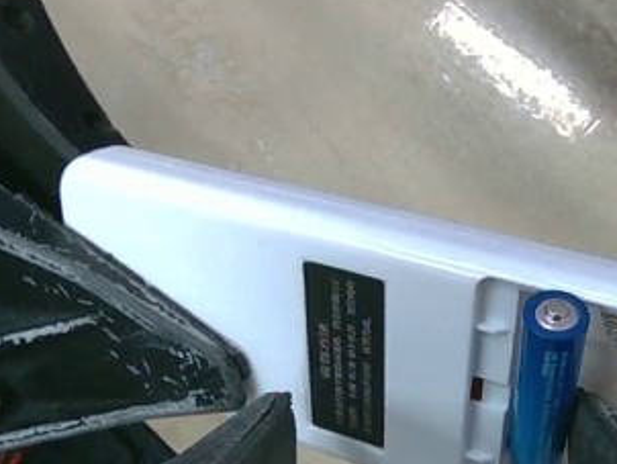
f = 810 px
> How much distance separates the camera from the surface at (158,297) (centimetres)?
17.0
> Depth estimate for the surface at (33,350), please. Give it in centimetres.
19.2
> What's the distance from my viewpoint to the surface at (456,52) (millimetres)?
409
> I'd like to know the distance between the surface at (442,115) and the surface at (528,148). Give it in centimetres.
4.7
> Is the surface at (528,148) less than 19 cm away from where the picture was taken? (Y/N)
N
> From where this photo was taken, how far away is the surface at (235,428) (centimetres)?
12.4
